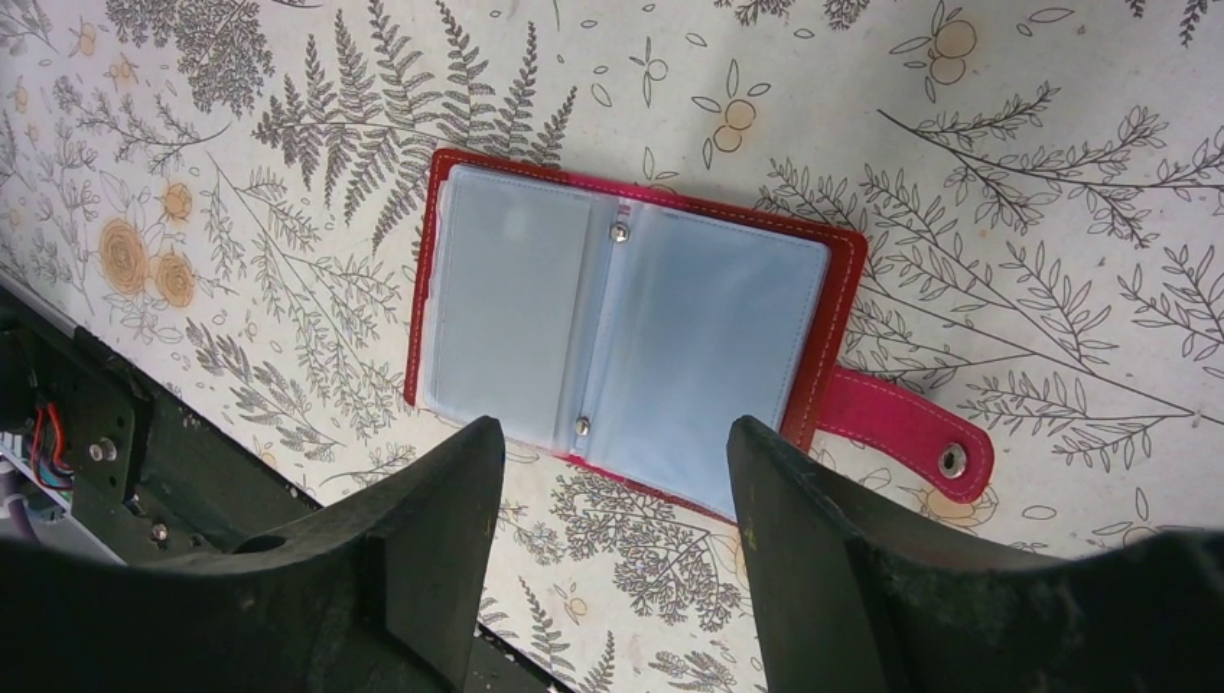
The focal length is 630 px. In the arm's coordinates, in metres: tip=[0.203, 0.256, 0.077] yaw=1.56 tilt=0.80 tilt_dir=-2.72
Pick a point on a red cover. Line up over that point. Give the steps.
Red cover: pixel (928, 426)
Spot straight below the gripper: (691, 379)
Error right in the image ≈ 0.071 m
Error up in the image ≈ -0.007 m
Image right, in the arm's axes = (cos(yaw), sin(yaw)) = (cos(1.56), sin(1.56)) = (0.011, 1.000)
Image up, in the arm's axes = (-sin(yaw), cos(yaw)) = (-1.000, 0.011)
Move = error right * image right + error up * image up = 0.071 * (0.011, 1.000) + (-0.007) * (-1.000, 0.011) = (0.008, 0.071) m
Goal = tip + move = (0.203, 0.256) + (0.008, 0.071) = (0.211, 0.327) m
Length of the move = sqrt(0.008^2 + 0.071^2) = 0.071 m
Lined up before the move (within 0.02 m)? 0.071 >= 0.02, so no
